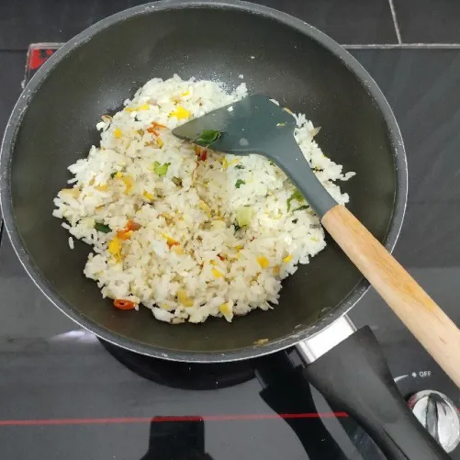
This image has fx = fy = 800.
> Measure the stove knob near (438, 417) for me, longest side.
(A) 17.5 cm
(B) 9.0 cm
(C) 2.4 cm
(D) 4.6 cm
D
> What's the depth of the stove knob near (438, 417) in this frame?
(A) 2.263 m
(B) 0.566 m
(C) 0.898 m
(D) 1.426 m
B
